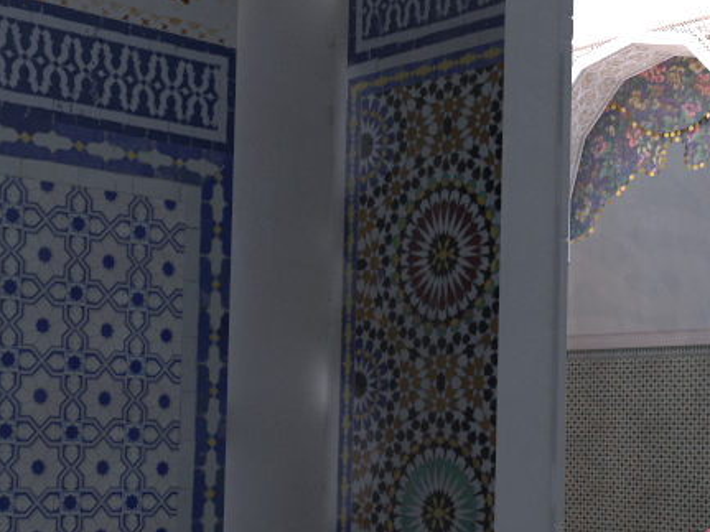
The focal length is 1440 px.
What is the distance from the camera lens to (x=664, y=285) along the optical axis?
8059 millimetres

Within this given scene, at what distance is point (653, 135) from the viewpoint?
571 cm

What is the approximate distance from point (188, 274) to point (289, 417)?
18cm

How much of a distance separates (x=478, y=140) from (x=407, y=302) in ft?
0.53

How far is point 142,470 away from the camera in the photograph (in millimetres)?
1228

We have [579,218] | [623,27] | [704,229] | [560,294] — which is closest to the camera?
[560,294]

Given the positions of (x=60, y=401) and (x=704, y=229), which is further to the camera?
(x=704, y=229)

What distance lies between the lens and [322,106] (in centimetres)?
141

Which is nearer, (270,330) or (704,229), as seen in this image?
(270,330)

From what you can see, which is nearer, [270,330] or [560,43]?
[560,43]

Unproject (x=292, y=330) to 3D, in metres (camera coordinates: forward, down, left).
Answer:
(1.37, 0.06, 0.06)

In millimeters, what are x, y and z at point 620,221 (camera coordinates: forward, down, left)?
(8343, -248, -1520)

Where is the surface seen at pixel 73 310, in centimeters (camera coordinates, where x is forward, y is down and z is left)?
(120, 4, 23)

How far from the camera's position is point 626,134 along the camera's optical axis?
5831 millimetres

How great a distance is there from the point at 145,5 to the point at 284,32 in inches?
6.4

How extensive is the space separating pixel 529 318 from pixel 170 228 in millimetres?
333

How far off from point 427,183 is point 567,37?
199mm

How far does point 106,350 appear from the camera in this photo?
3.98 ft

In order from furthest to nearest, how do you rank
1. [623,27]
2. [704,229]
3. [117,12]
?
1. [704,229]
2. [623,27]
3. [117,12]

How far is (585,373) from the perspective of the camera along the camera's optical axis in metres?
8.41

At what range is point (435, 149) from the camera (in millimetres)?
1314

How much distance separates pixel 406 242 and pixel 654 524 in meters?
6.95

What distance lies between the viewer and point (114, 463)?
1.21 m
